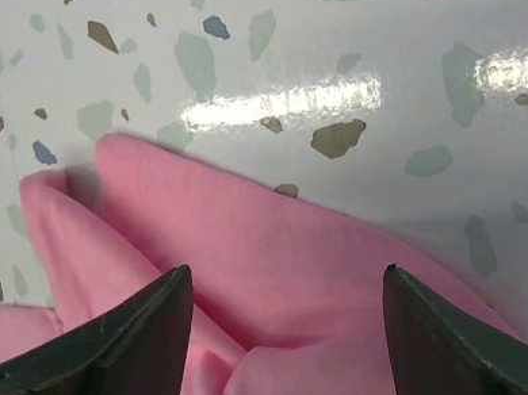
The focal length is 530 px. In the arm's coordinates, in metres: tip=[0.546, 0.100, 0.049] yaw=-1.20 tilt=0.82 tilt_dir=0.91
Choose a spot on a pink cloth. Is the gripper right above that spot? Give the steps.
Pink cloth: pixel (305, 260)
Where the gripper would land: (334, 252)
Error right in the image ≈ -0.010 m
Error up in the image ≈ -0.005 m
Image right, in the arm's axes = (cos(yaw), sin(yaw)) = (cos(-1.20), sin(-1.20)) = (0.362, -0.932)
Image up, in the arm's axes = (-sin(yaw), cos(yaw)) = (0.932, 0.362)
Move = error right × image right + error up × image up = -0.010 × (0.362, -0.932) + (-0.005) × (0.932, 0.362) = (-0.008, 0.008) m
Goal = tip + move = (0.546, 0.100) + (-0.008, 0.008) = (0.538, 0.108) m
Length of the move = √((-0.008)² + 0.008²) = 0.011 m
Lined up (within 0.02 m)? 0.011 < 0.02, so yes
